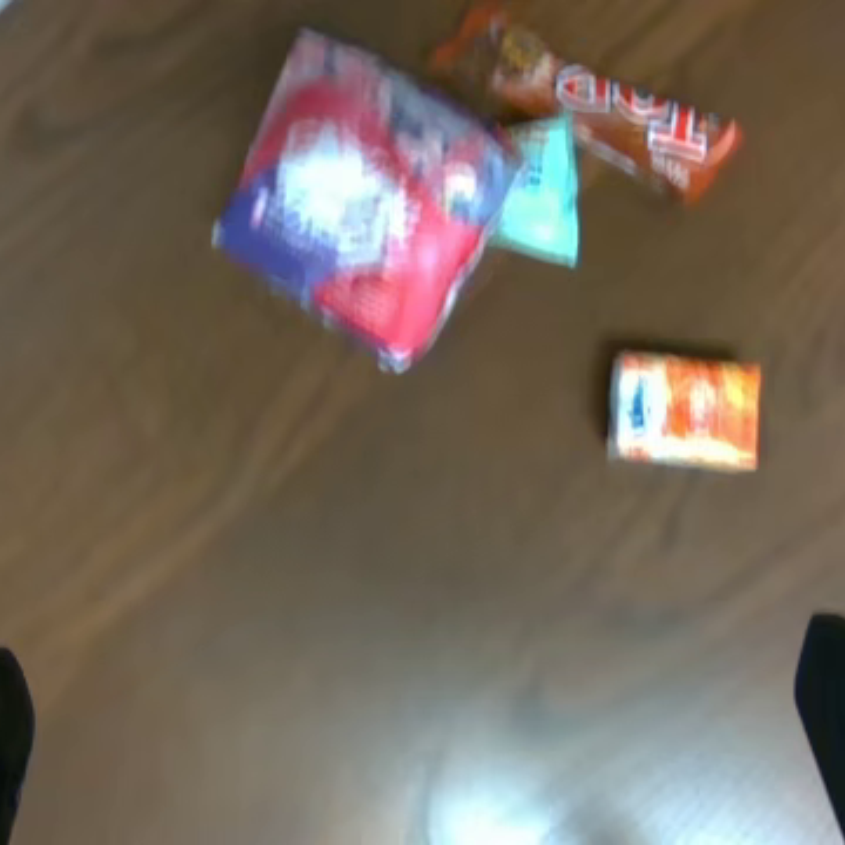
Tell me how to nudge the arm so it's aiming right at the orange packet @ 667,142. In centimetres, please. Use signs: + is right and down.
(14.7, -3.7)
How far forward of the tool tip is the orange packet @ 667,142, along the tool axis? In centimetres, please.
36.8
